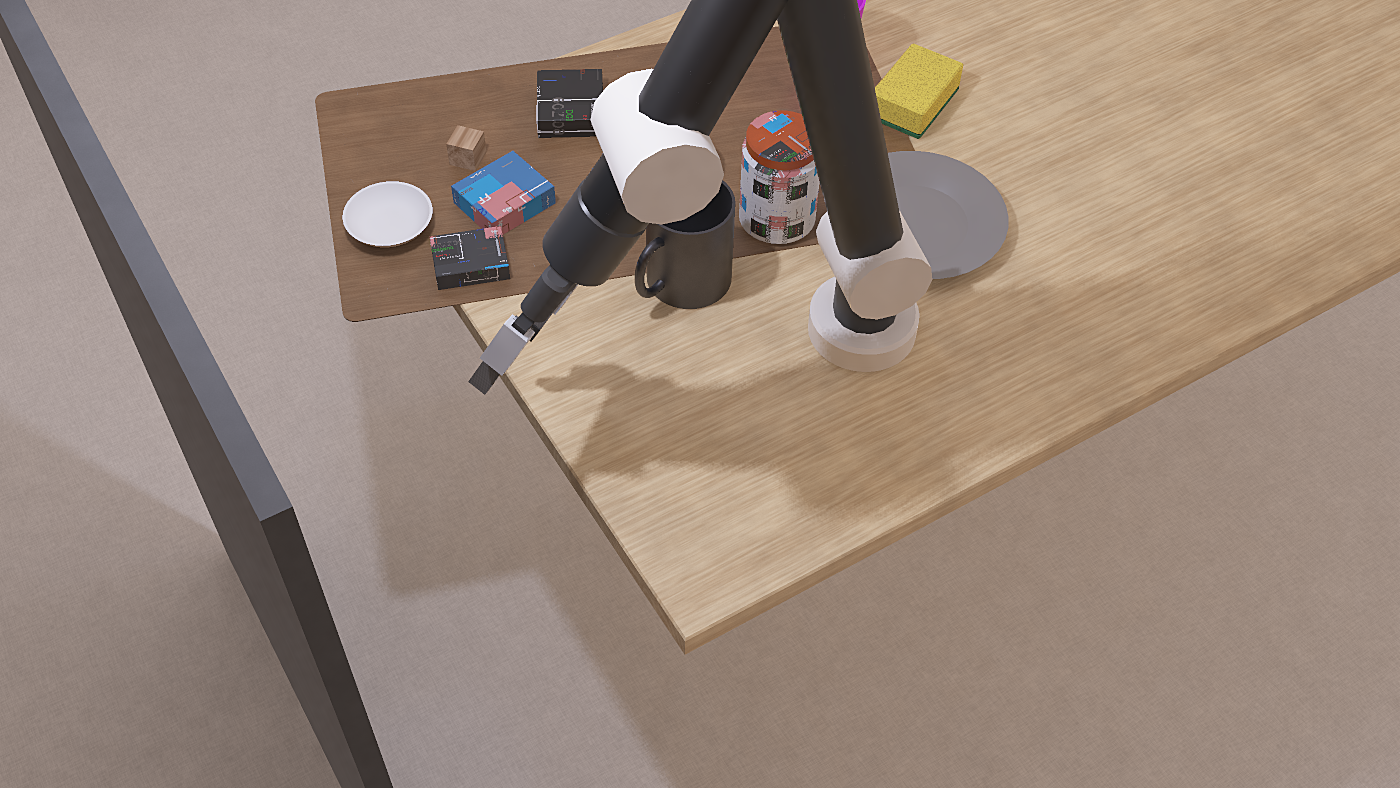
(1) What's the spatial distance between the spot at [517, 437] and the box at pixel [503, 193]?
A) 0.34 m B) 0.17 m C) 0.08 m D) 0.71 m
Solution: D
(2) What is the depth value of the box at pixel [503, 193]?
A) 2.61 m B) 1.61 m
Solution: B
(3) What is the depth value of the bowl at pixel [387, 214]?
A) 0.62 m B) 1.00 m C) 1.62 m
Solution: C
(4) distance from camera to the jar at pixel [778, 179]?
A) 1.06 m B) 1.53 m
Solution: B
(5) I need to know: is the spot at [1074, 504] nearer the camera than the spot at [645, 204] is?
A) No B) Yes
Solution: A
(6) How far into the scene is the spot at [926, 434], counting from the camera?
A) 0.71 m B) 1.46 m C) 0.35 m
Solution: B
